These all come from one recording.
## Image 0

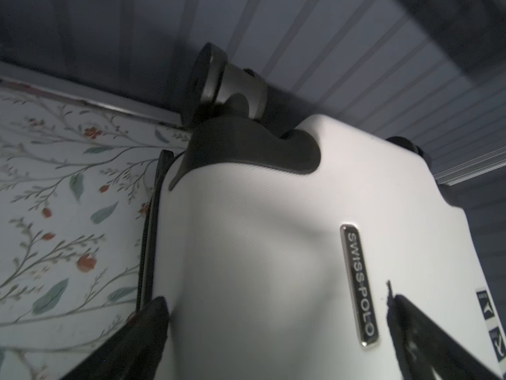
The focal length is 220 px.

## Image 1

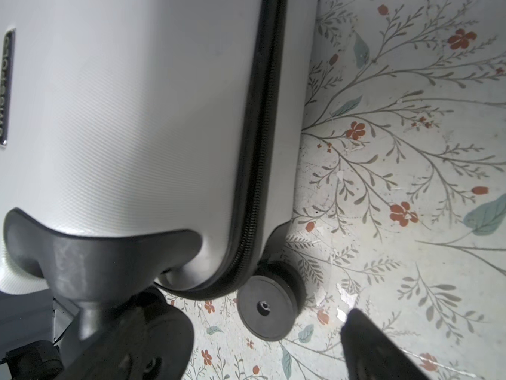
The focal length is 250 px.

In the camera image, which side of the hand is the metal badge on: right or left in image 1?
Left
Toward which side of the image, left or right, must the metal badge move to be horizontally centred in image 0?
Left
